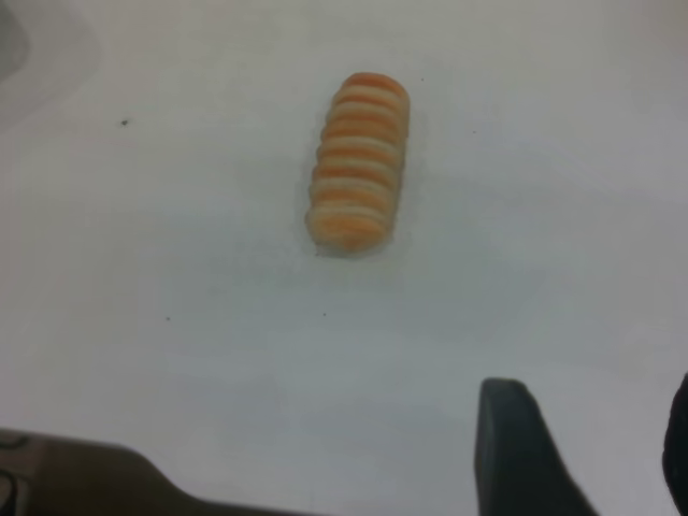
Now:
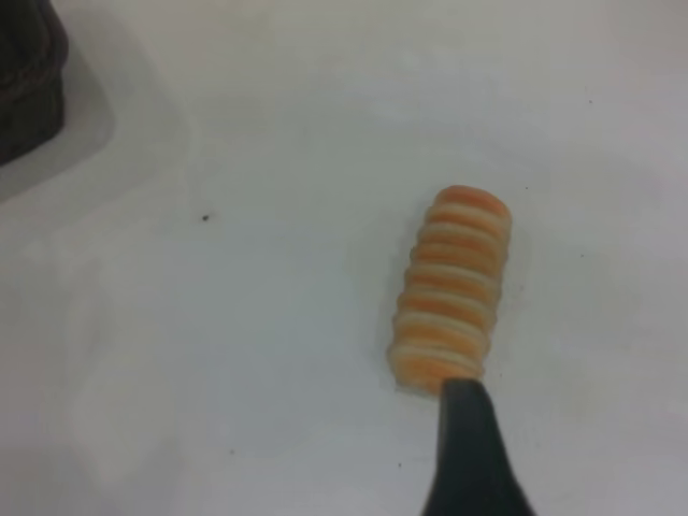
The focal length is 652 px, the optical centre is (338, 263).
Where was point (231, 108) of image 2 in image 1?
[143, 24]
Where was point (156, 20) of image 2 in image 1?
out of view
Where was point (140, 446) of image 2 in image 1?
[78, 323]
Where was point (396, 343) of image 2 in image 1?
[313, 208]
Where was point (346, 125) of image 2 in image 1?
[255, 34]
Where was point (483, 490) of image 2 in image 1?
on the gripper
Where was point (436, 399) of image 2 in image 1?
[352, 257]
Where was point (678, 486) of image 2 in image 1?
[569, 310]
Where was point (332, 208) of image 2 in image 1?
[247, 106]
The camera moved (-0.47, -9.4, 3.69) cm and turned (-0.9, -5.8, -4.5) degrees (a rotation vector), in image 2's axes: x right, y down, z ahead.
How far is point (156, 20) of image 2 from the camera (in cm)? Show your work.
In image 1: out of view, so can't triangulate
Estimated depth ≈ 56.5 cm
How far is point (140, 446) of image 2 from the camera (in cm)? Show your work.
In image 1: (78, 323)
Lens distortion: small
Without the rotation = (78, 323) rotated by (0.9, 5.8, 4.5) degrees = (149, 293)
Shift in y = 293 - 446 = -153 px
Pixels from centre = 293 - 263 = 30 px
Depth = (focal length · move down - pixels from centre · move ahead) / shift = (652 · (-9.4) - 30 · 3.69) / (-153) = (-6128.8 - 110.7) / (-153) = -6239.5 / (-153) = 40.8 cm
